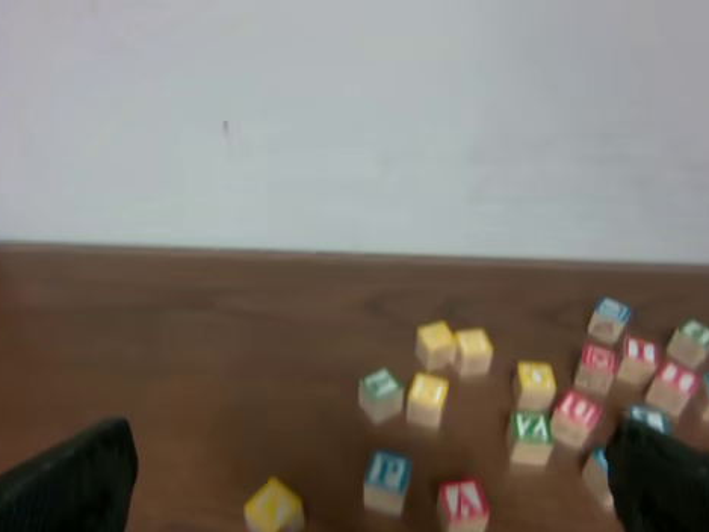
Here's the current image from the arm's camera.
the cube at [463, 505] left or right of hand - Right
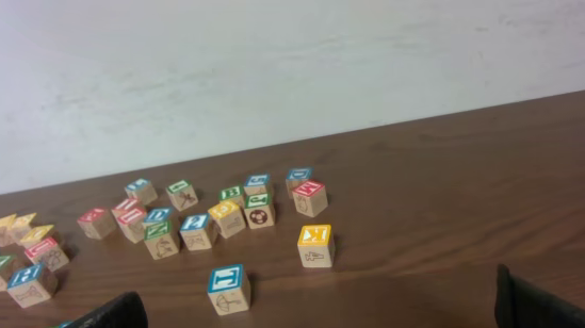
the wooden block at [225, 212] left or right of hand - Left
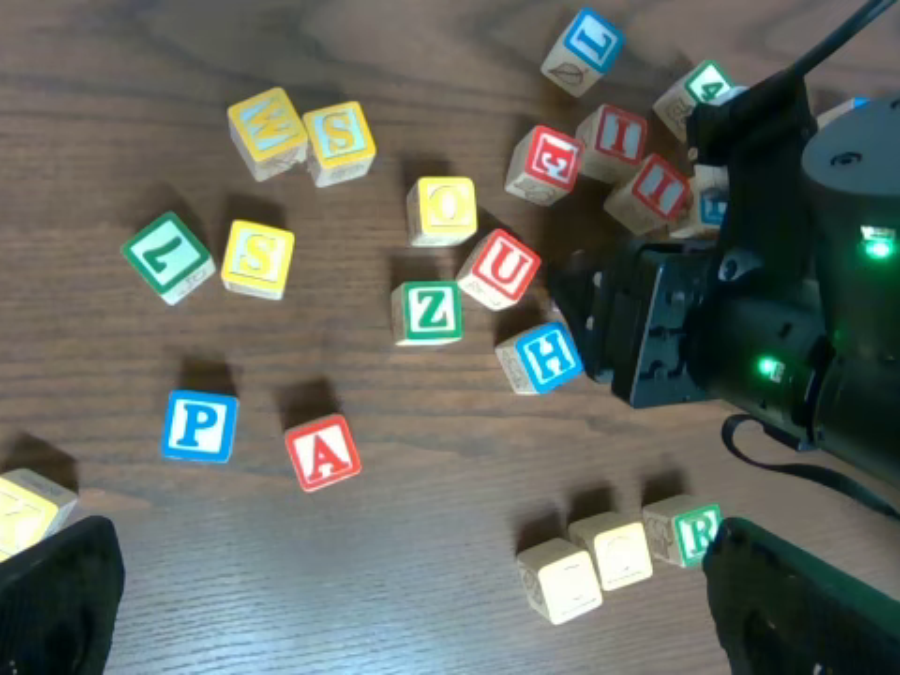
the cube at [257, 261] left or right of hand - Left
